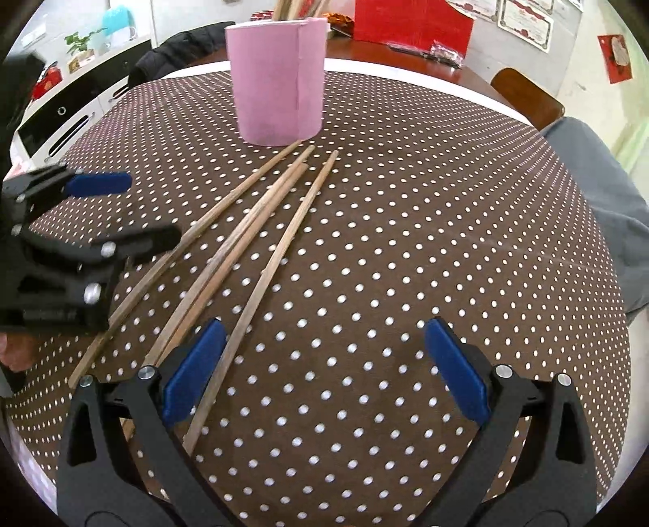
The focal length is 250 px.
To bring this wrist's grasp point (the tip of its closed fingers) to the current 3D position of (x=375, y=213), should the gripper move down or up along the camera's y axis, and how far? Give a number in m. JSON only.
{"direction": "up", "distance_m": 0.060}

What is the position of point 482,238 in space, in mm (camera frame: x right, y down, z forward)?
(111, -8, 154)

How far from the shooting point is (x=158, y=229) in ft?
0.36

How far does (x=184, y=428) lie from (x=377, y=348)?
0.342ft

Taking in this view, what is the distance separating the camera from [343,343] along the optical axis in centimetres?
11.4

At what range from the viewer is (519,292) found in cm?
13.0

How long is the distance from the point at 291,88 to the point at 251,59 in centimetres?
4.0

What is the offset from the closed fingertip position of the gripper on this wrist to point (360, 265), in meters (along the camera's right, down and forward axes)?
(0.018, -0.028, 0.009)

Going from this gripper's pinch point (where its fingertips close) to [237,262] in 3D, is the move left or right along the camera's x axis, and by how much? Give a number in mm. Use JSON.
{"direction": "left", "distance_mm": 51}

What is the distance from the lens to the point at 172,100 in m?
0.28

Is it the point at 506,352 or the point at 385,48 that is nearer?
the point at 506,352

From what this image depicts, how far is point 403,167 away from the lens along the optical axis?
0.19 m

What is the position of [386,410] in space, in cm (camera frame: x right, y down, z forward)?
(2.8, 7.4, 9.5)

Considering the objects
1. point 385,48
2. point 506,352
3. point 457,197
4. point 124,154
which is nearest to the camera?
point 506,352

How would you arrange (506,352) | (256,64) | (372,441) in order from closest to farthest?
(372,441)
(506,352)
(256,64)

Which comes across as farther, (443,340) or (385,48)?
(385,48)

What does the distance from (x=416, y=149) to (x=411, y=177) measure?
48mm

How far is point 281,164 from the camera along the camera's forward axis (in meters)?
0.18

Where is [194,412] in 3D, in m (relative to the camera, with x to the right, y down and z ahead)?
(-0.063, 0.078, 0.088)

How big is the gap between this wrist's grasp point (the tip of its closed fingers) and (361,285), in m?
0.03

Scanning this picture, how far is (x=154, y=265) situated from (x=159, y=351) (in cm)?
5.5

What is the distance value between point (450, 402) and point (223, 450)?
11.0 cm

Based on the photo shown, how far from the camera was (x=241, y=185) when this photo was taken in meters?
0.17

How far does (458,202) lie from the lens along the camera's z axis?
0.17m

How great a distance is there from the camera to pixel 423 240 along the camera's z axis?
149 mm

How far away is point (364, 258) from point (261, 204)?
73mm
